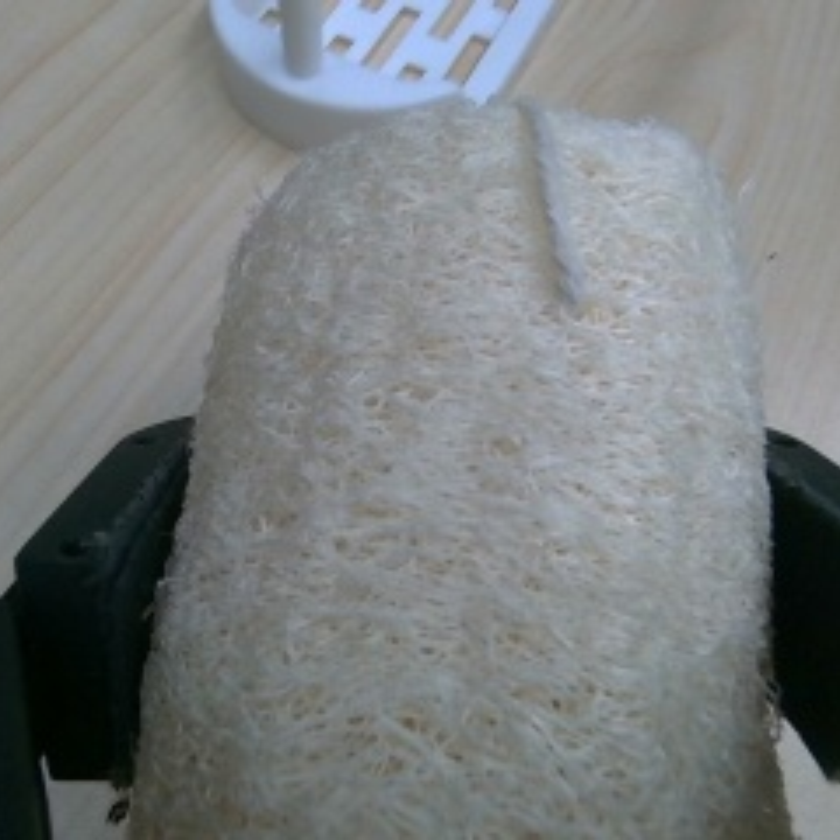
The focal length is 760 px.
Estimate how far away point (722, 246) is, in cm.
6.5
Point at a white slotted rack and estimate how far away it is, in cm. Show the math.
Location: (344, 71)
Edges: (225, 73), (516, 73)
Size in the image = 516 - 225 = 291 px
Physical size ≈ 6.3 cm
Distance from the camera = focal length × physical size / size in the image = 760 × 6.3 / 291 = 16.5 cm
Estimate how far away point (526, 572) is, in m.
0.050
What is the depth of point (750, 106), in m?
0.171
